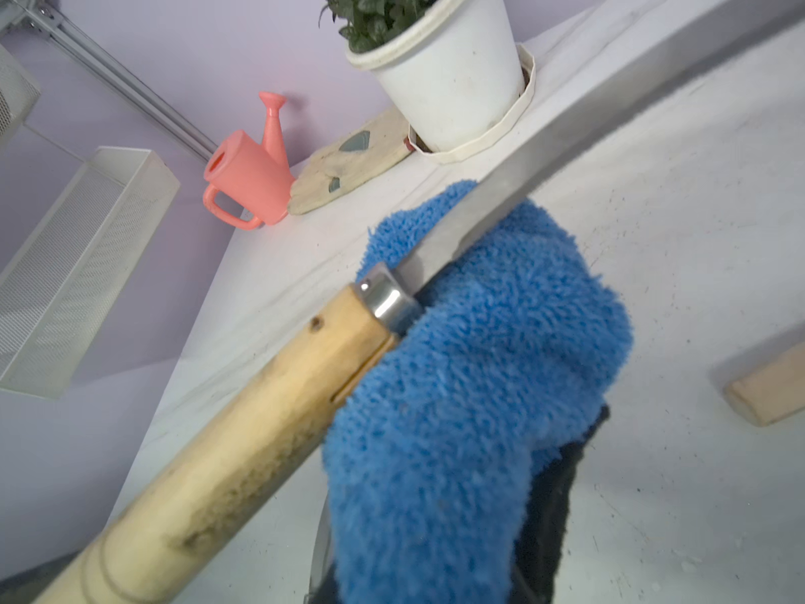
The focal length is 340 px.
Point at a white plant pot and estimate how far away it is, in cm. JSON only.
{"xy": [448, 74], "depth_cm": 31.6}
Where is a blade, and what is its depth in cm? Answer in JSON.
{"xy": [737, 23], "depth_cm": 4.9}
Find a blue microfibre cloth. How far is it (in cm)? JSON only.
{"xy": [459, 418], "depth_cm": 5.5}
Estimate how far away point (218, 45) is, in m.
0.530
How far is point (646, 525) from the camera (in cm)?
18.3
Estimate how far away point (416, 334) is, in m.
0.063
